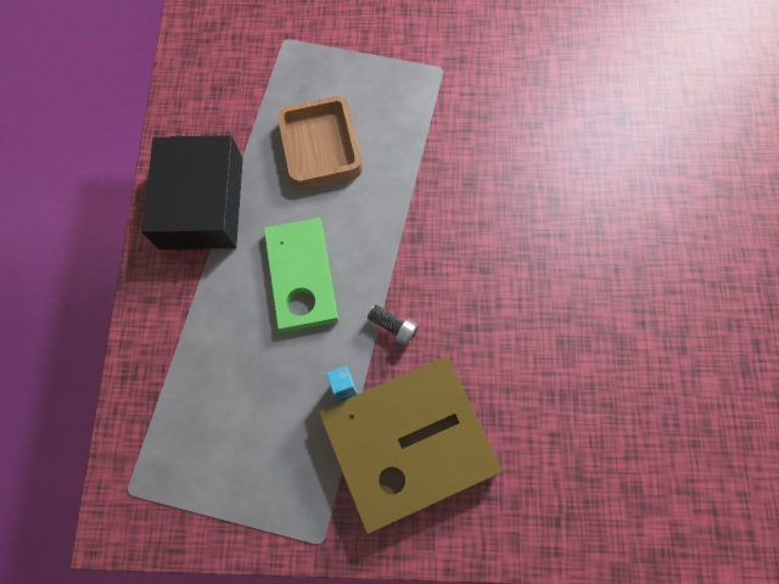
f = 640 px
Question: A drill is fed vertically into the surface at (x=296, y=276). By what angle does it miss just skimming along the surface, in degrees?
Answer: 90

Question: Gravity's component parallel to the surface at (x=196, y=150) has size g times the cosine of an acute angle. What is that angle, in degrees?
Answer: 90

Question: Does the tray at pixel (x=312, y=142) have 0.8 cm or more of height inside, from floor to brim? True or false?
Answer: True

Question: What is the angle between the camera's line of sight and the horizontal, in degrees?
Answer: 72

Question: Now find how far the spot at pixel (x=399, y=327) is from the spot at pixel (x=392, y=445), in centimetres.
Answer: 12.8

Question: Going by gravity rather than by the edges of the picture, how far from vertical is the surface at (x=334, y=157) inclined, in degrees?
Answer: 90

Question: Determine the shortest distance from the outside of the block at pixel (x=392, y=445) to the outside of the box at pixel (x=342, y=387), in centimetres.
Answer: 0.6

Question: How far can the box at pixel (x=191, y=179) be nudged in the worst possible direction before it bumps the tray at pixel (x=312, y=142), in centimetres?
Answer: 5.4

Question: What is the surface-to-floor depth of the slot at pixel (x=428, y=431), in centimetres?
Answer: 2.1

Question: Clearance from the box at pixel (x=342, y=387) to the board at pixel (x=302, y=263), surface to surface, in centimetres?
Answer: 6.4

